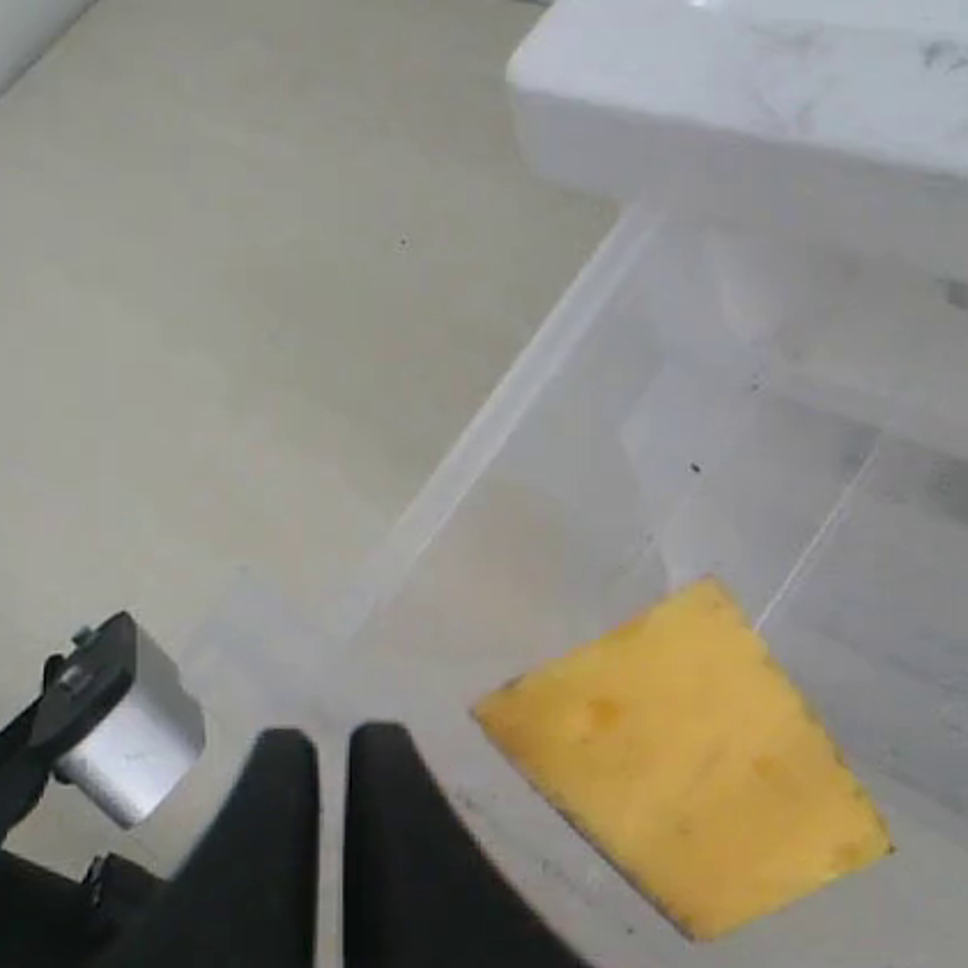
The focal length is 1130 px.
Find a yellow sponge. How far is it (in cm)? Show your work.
Pixel: (684, 785)
Endpoints: (590, 841), (802, 694)
Apparent span = √((802 - 590)² + (841 - 694)²) = 258 px
True span ≈ 3.4 cm
Distance = focal length · true span / apparent span = 1130 · 3.4 / 258 = 14.9 cm
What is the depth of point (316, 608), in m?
0.418
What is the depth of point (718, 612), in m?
0.146
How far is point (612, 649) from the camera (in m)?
0.147
